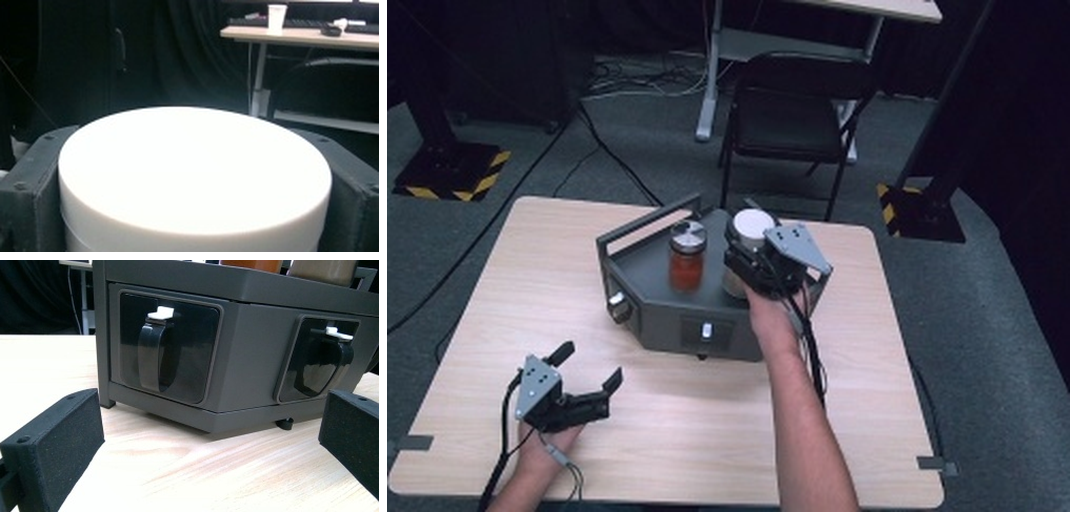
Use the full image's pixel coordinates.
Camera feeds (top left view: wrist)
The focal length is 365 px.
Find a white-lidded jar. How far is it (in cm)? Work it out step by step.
Pixel: (194, 204)
Endpoints: (64, 217), (324, 217)
Span in pixels = 324 - 64 = 260 px
Actual span ~ 5.1 cm
Depth = focal length * actual span / span in pixels = 365 * 5.1 / 260 = 7.2 cm
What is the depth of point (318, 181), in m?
0.073
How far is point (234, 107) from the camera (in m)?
2.346
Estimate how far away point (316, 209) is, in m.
0.067
